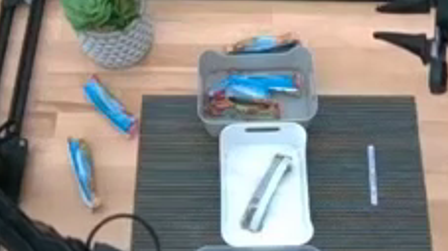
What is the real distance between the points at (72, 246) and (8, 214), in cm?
8.7
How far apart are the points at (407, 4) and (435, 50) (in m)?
0.073
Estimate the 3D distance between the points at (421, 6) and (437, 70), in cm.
10.5
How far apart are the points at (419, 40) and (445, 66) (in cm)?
4.8
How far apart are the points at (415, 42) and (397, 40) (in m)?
0.025
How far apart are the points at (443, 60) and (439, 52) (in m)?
0.031
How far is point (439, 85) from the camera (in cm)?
78.1
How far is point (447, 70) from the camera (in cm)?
78.5
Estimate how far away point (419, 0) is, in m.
0.822
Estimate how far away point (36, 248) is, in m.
0.711
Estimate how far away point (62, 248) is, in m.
0.723
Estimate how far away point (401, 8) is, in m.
0.847
